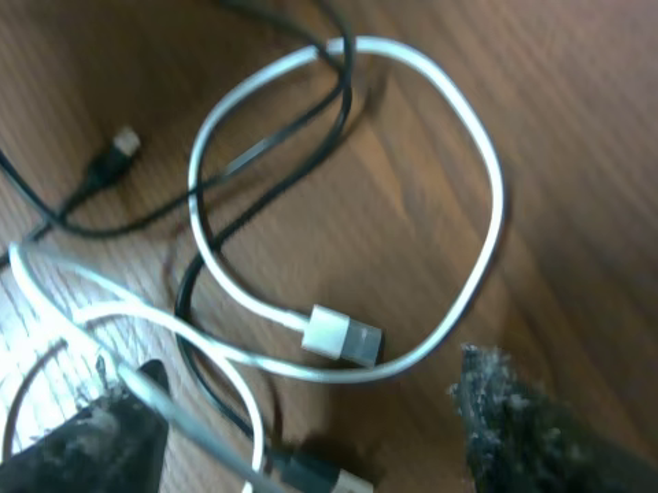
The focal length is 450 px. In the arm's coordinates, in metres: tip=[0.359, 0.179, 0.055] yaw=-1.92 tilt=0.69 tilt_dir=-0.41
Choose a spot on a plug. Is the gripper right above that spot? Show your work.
Plug: pixel (339, 337)
Spot straight below the gripper: (293, 389)
Offset right in the picture ≈ 0.016 m
Offset up in the picture ≈ 0.018 m
Picture right, in the arm's axes = (cos(yaw), sin(yaw)) = (cos(-1.92), sin(-1.92)) = (-0.342, -0.940)
Picture up, in the arm's axes = (-sin(yaw), cos(yaw)) = (0.940, -0.342)
Move = offset right × picture right + offset up × picture up = 0.016 × (-0.342, -0.940) + 0.018 × (0.940, -0.342) = (0.011, -0.021) m
New position = tip + move = (0.359, 0.179) + (0.011, -0.021) = (0.370, 0.158) m
Distance to move = √(0.011² + (-0.021)²) = 0.024 m
Lined up (within 0.02 m)? 0.024 ≥ 0.02, so no
